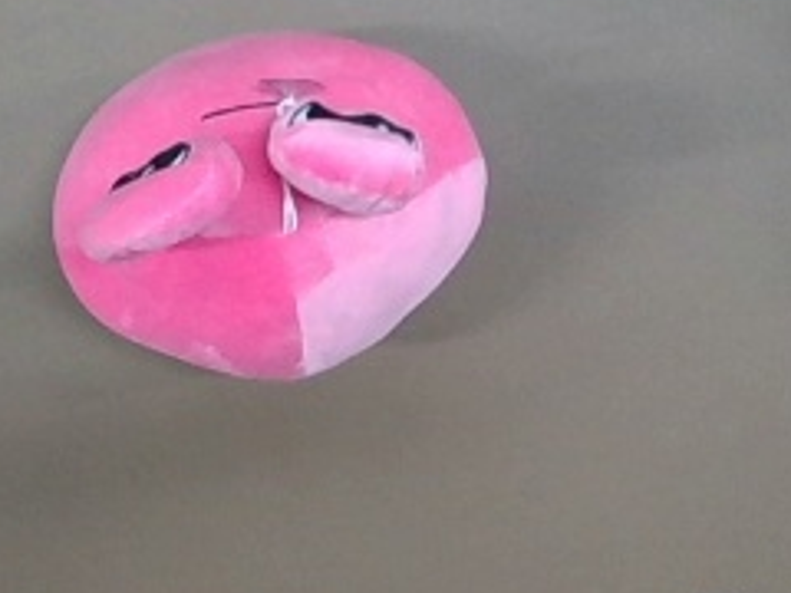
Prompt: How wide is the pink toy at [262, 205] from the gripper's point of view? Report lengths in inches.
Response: Probably around 6.5 in.

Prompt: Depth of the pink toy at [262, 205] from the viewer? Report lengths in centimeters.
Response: I'd estimate 47.8 cm.

